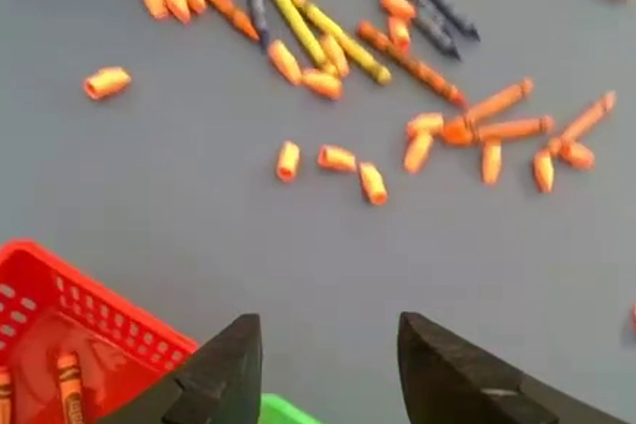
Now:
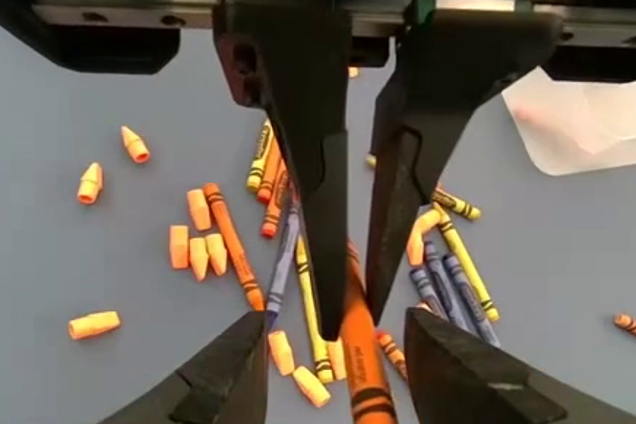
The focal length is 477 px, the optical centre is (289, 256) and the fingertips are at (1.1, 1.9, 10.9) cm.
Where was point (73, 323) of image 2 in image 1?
[91, 81]
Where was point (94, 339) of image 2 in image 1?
[110, 98]
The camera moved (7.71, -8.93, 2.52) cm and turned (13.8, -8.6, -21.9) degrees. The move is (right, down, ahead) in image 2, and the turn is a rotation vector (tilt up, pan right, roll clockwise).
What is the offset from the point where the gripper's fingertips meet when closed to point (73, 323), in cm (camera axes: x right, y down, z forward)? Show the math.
Same point in image 1: (91, 81)
Lens distortion: small
Without the rotation = (91, 81) rotated by (-13.8, 8.6, 21.9) degrees = (229, 164)
Shift in y = 164 − 323 = -159 px
Pixels from centre = 164 − 256 = -92 px
Depth = (focal length × move down − pixels from centre × move ahead) / shift = (477 × (-8.93) − (-92) × 2.52) / (-159) = (-4259.61 − (-231.84)) / (-159) = -4027.77 / (-159) = 25.3 cm
Right of the camera = (x − centre x) × depth / focal length = (73 − 289) × 25.3 / 477 = -11.5 cm
Down from the camera = (y − centre y) × depth / focal length = (323 − 256) × 25.3 / 477 = 3.6 cm
From the fingertips = (right, down, depth) − fingertips = (-11.5, 3.6, 25.3) − (1.1, 1.9, 10.9) = (-12.6, 1.7, 14.4) cm
If I closed now, would that point be between the fingertips? no
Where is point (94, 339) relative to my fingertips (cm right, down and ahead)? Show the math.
Same point in image 1: (110, 98)
Lens distortion: small
Without the rotation = (110, 98) rotated by (-13.8, 8.6, 21.9) degrees = (238, 182)
Shift in y = 182 − 339 = -157 px
Pixels from centre = 182 − 256 = -74 px
Depth = (focal length × move down − pixels from centre × move ahead) / shift = (477 × (-8.93) − (-74) × 2.52) / (-157) = (-4259.61 − (-186.48)) / (-157) = -4073.13 / (-157) = 25.9 cm
Right of the camera = (x − centre x) × depth / focal length = (94 − 289) × 25.9 / 477 = -10.6 cm
Down from the camera = (y − centre y) × depth / focal length = (339 − 256) × 25.9 / 477 = 4.5 cm
From the fingertips = (right, down, depth) − fingertips = (-10.6, 4.5, 25.9) − (1.1, 1.9, 10.9) = (-11.7, 2.6, 15.0) cm
If I closed now, would that point be between the fingertips? no
